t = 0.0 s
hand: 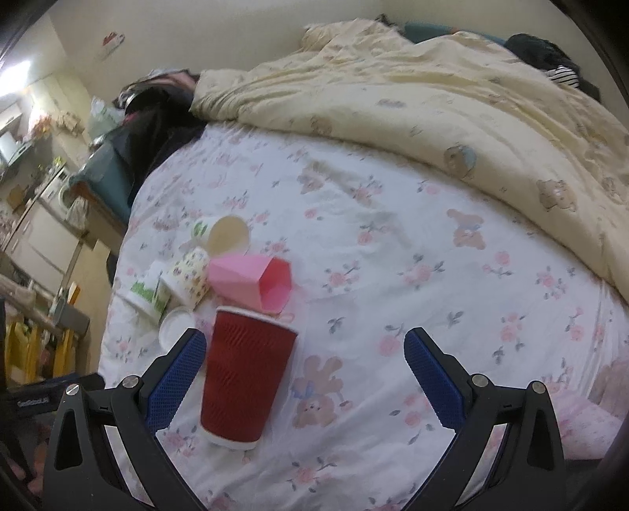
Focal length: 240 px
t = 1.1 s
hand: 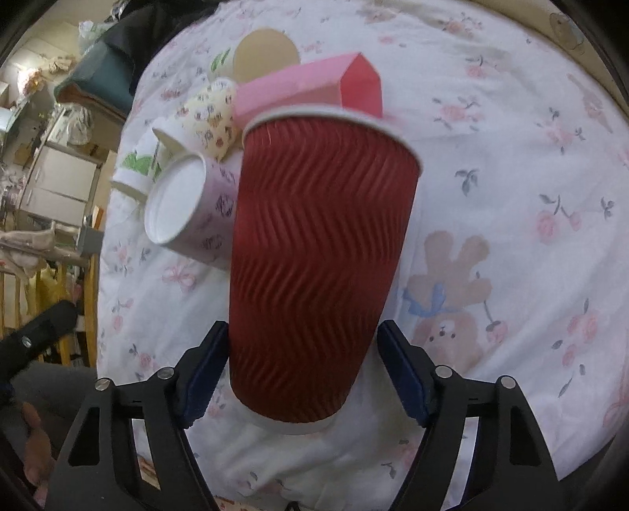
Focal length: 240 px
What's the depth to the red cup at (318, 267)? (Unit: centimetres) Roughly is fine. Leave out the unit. 8
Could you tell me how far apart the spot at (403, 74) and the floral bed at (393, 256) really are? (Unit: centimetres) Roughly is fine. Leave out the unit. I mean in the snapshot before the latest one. 54
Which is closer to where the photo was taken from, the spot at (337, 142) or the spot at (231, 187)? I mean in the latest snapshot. spot at (337, 142)
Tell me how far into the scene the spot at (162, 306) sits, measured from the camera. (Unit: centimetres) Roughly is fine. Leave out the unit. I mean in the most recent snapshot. 19
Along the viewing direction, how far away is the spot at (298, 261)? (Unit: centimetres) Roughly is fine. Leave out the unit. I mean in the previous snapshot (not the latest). 32
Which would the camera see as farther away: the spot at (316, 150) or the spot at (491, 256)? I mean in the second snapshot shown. spot at (491, 256)
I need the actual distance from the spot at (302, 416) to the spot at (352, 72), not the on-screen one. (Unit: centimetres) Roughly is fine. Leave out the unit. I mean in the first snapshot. 85
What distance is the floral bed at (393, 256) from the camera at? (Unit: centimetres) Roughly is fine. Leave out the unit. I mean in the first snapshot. 28
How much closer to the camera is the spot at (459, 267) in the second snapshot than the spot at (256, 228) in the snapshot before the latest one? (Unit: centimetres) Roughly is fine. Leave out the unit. 27
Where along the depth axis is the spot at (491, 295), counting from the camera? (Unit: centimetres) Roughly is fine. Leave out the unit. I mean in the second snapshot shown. 10
